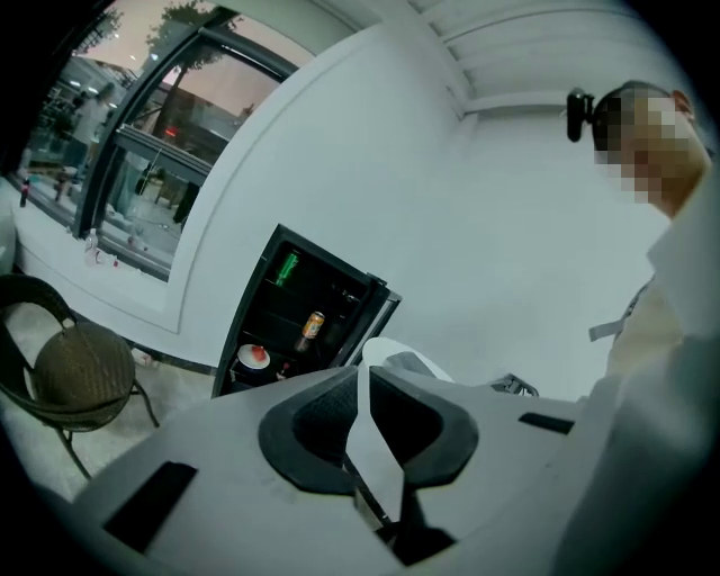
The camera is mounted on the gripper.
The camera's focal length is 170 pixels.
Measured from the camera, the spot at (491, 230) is twenty-seven inches away.
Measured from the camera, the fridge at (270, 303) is twenty-six inches away.
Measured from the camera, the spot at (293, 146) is twenty-three inches away.
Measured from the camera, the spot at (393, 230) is thirty-eight inches away.
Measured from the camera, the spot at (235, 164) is twenty inches away.
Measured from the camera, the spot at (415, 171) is thirty-five inches away.
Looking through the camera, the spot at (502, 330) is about twenty-one inches away.
